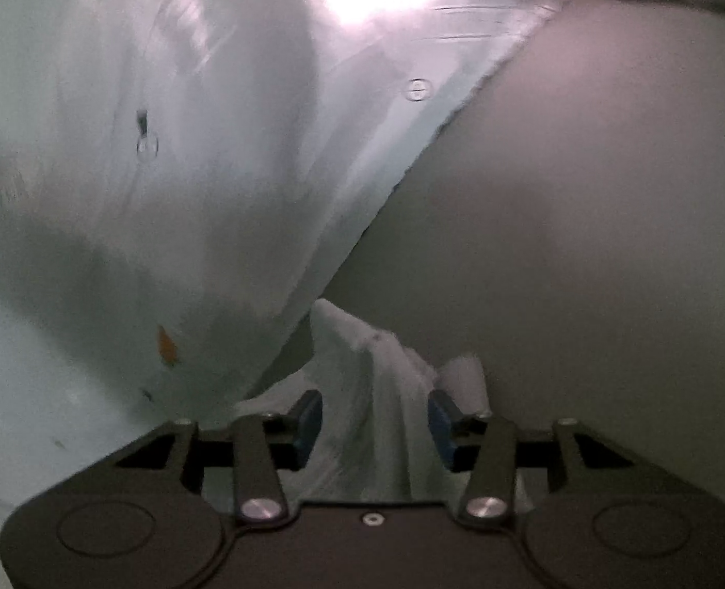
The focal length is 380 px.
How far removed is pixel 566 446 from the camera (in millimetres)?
73

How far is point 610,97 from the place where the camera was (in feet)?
0.692

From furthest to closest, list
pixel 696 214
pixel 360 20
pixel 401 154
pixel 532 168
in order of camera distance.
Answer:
pixel 401 154 → pixel 360 20 → pixel 532 168 → pixel 696 214

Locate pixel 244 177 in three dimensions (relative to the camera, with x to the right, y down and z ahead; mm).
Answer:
(-124, -123, 380)

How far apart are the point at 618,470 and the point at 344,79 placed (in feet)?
1.338

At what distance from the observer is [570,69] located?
0.253 metres

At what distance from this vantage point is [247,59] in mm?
312

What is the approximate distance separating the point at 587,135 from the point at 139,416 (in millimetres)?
643

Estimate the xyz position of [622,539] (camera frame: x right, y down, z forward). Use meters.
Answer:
(0.039, 0.037, 0.040)

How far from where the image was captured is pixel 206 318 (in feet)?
1.478

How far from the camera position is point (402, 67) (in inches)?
14.37

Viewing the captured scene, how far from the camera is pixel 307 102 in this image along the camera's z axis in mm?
364

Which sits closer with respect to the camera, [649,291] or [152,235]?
[649,291]

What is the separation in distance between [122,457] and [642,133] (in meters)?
0.292

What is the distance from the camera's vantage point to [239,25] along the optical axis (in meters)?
0.287

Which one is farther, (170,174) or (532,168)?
(170,174)

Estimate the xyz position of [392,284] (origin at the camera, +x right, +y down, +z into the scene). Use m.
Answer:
(0.028, -0.010, 0.358)

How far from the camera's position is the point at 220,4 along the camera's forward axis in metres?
0.266

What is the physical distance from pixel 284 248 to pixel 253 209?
0.202 ft

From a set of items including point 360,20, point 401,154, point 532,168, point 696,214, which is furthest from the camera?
point 401,154

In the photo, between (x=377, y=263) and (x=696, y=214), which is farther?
(x=377, y=263)

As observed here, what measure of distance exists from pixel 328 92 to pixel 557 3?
10.95 inches

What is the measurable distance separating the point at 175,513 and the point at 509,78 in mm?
414
